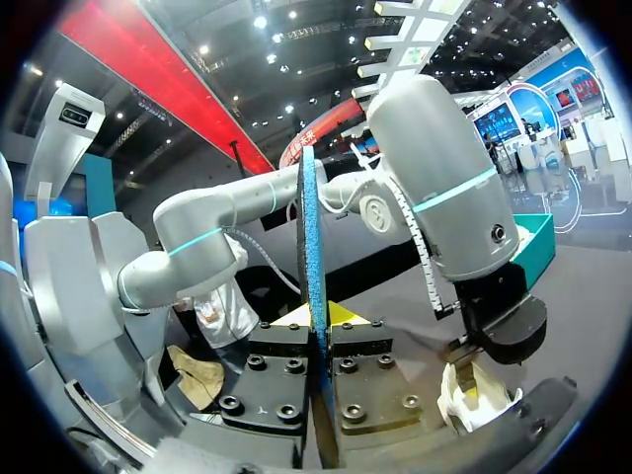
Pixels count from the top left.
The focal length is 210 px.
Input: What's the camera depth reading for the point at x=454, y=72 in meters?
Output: 4.60 metres
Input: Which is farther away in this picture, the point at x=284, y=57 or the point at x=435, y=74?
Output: the point at x=435, y=74
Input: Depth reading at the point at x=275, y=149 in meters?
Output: 6.54 metres
